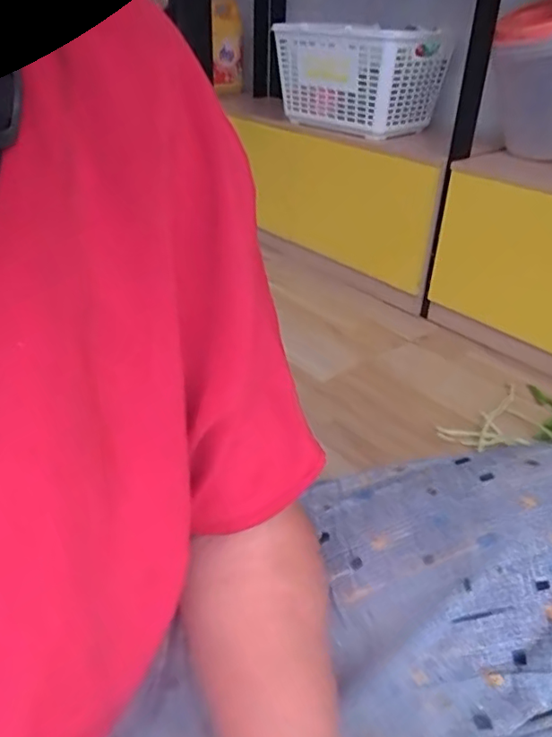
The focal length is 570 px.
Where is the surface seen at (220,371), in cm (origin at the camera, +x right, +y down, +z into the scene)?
(-2.3, 0.1, 23.3)

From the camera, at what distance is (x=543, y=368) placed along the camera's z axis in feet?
3.970

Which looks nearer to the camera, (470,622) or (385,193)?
(470,622)

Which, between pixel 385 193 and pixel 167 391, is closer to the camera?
pixel 167 391

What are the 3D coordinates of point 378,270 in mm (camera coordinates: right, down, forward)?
(268, -256, 1484)

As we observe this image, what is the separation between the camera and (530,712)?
0.300 m

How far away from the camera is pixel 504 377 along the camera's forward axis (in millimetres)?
1254

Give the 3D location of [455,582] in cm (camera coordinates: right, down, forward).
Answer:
(10.1, 12.0, 31.8)

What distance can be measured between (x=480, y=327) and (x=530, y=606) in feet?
3.532

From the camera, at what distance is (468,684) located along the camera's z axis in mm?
316

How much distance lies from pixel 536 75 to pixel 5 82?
1.440 meters

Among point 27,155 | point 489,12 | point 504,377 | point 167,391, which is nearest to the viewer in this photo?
point 27,155

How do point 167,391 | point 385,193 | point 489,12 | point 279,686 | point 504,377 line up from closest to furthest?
point 167,391 → point 279,686 → point 489,12 → point 504,377 → point 385,193

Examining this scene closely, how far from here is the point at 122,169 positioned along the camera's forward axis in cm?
19.1

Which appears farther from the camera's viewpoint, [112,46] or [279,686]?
[279,686]

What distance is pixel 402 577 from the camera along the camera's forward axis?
0.332m

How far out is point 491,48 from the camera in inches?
43.79

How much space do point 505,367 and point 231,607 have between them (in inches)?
43.18

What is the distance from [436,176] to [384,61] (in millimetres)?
275

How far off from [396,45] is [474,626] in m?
1.257

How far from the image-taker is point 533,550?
12.26 inches

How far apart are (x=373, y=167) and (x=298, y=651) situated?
52.51 inches

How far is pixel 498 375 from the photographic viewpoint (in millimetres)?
1263
